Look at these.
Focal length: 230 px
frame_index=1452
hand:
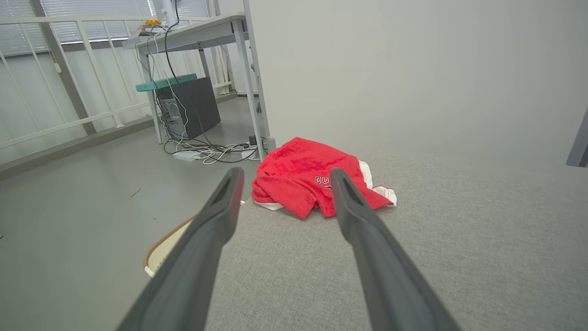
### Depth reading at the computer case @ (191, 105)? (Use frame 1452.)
About 6 feet from the camera.

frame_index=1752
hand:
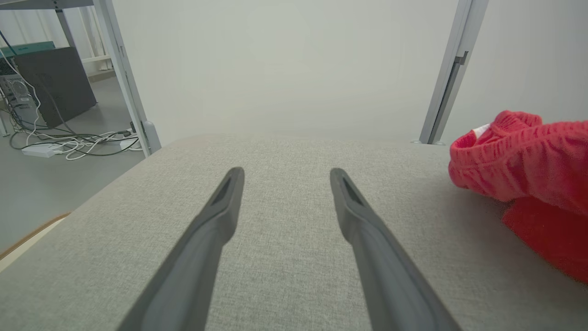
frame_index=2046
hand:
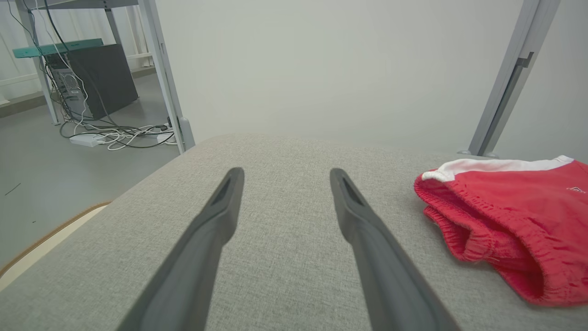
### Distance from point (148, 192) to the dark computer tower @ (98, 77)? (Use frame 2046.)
Around 5 feet.

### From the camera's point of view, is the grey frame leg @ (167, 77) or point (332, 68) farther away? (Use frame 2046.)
The grey frame leg @ (167, 77) is further away.

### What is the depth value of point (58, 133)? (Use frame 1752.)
I'd say 4 feet.

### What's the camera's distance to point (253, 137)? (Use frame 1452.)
Around 5 feet.

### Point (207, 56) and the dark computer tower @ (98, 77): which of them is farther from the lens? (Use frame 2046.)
The dark computer tower @ (98, 77) is the farther one.

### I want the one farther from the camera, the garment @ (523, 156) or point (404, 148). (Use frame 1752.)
It's point (404, 148).

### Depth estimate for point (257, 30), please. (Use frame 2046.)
That's 2 feet.

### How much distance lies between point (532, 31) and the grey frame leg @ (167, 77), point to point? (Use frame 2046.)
Estimated: 3 feet.

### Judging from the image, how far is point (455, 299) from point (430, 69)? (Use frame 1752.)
Close to 2 feet.

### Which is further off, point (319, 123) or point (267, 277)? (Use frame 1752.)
It would be point (319, 123).

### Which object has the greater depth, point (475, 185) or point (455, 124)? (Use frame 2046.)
The more distant is point (455, 124).

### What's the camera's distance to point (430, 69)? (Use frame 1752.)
Point (430, 69) sits about 2 feet away.

